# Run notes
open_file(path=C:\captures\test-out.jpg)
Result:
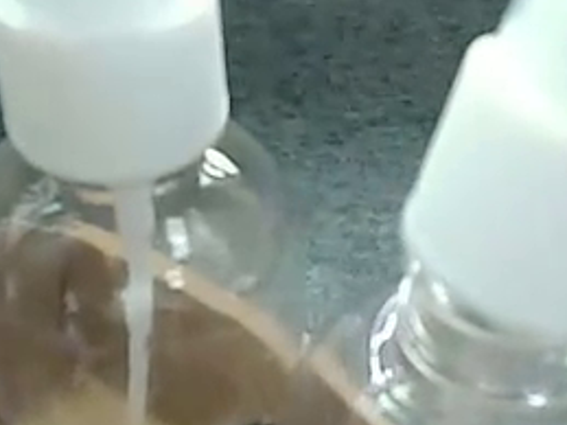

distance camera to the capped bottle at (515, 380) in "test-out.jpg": 8.7 centimetres
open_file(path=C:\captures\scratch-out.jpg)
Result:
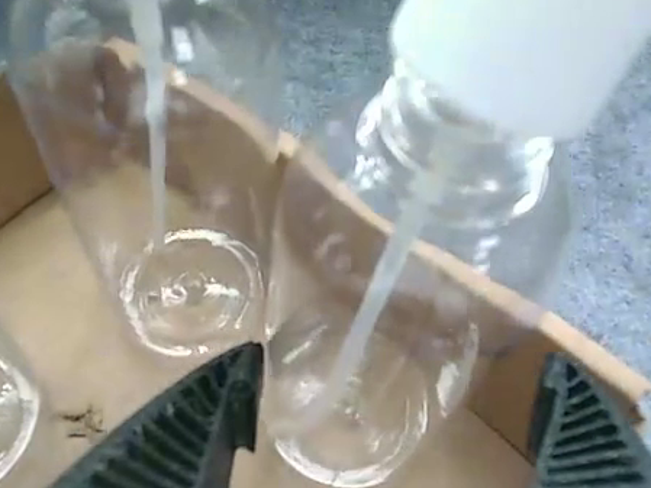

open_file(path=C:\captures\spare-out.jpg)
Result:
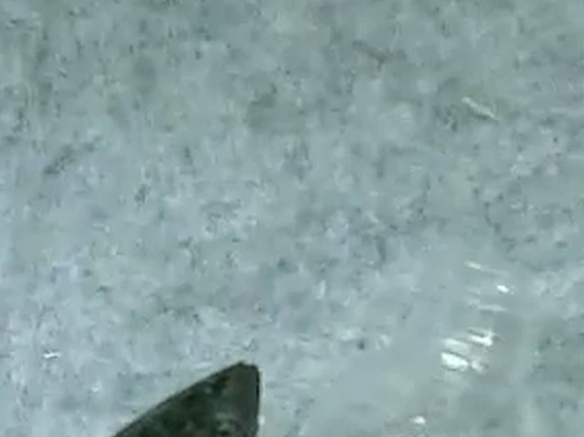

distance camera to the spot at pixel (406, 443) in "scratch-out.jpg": 15.6 centimetres
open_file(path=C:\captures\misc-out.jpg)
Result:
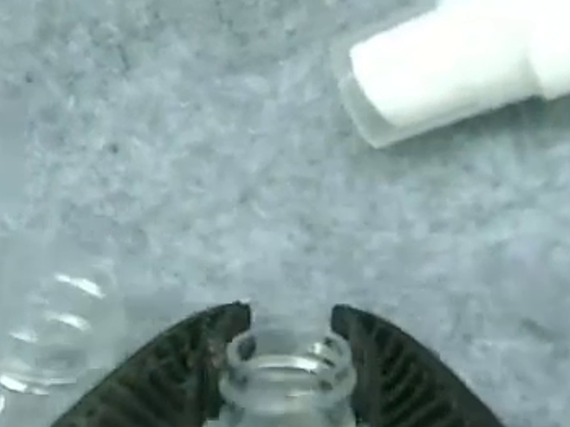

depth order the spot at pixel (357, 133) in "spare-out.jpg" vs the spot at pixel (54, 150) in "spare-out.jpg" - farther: the spot at pixel (54, 150) in "spare-out.jpg"
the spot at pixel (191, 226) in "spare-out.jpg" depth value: 17.3 centimetres
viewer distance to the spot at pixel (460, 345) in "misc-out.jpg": 11.4 centimetres
